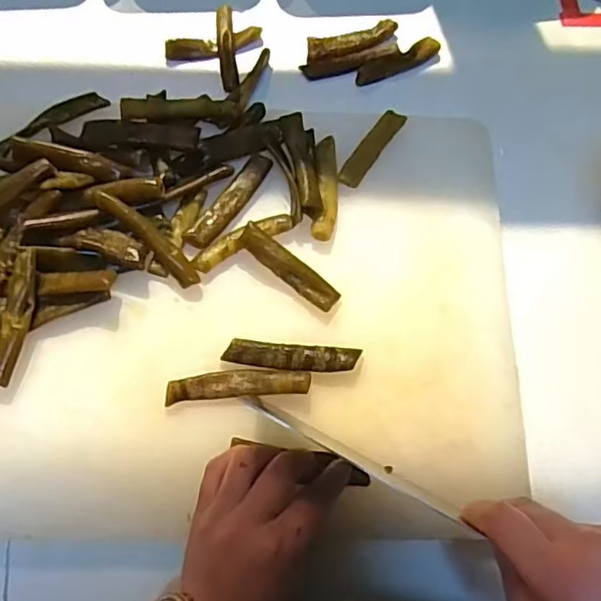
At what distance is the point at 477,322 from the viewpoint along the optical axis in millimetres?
422

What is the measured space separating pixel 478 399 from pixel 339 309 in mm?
118

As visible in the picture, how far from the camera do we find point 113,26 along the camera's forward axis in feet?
1.700

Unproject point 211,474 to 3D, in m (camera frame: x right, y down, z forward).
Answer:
(-0.055, 0.108, 0.354)

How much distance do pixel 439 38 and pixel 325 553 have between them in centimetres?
44.3

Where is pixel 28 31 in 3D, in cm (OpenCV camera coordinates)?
(-24.2, -23.9, 50.8)

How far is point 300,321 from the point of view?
0.413 m

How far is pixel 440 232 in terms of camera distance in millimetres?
448

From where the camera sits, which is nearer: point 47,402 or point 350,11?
point 47,402

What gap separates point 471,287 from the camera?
17.06 inches

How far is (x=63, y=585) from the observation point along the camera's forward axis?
1.253 feet

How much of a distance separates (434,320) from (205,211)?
18.9cm

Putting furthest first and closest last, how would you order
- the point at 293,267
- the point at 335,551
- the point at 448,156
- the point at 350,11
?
the point at 350,11 → the point at 448,156 → the point at 293,267 → the point at 335,551

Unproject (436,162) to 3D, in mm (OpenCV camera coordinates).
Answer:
(111, -112, 465)

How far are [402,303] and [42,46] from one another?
1.277 ft

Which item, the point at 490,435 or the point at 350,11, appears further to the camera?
the point at 350,11

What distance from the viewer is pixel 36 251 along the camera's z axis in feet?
1.291

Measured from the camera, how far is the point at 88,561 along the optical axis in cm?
38.9

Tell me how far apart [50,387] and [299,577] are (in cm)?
20.3

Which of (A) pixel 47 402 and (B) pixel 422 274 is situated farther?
(B) pixel 422 274

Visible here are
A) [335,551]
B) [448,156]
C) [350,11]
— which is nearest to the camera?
[335,551]

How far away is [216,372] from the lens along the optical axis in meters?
0.395

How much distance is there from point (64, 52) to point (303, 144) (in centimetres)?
24.2
